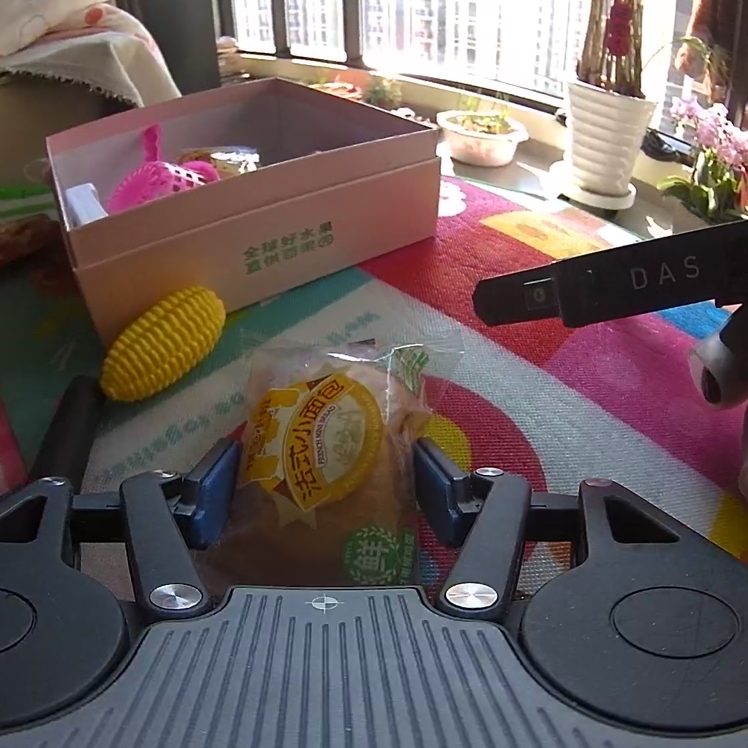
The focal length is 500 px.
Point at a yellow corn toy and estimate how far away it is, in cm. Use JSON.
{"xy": [178, 333], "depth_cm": 19.8}
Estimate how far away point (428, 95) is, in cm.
216.3
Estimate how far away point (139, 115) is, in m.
0.340
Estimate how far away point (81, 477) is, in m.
0.162
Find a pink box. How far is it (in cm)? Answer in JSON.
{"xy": [349, 188], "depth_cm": 24.1}
